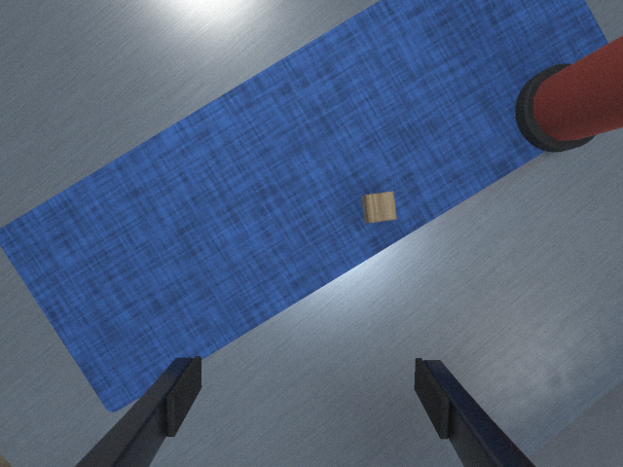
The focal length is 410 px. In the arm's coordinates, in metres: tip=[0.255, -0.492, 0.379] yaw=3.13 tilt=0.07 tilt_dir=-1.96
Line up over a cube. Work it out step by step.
Cube: at (379, 207)
Spot straight below the gripper: (301, 264)
Error right in the picture ≈ 0.078 m
Error up in the picture ≈ 0.062 m
Picture right, in the arm's axes = (cos(yaw), sin(yaw)) = (cos(3.13), sin(3.13)) = (-1.000, 0.012)
Picture up, in the arm's axes = (-sin(yaw), cos(yaw)) = (-0.012, -1.000)
Move = error right × picture right + error up × picture up = 0.078 × (-1.000, 0.012) + 0.062 × (-0.012, -1.000) = (-0.079, -0.061) m
Goal = tip + move = (0.255, -0.492) + (-0.079, -0.061) = (0.176, -0.553) m
Distance to move = √((-0.079)² + (-0.061)²) = 0.100 m
Lined up before the move (within 0.02 m)? 0.100 ≥ 0.02, so no
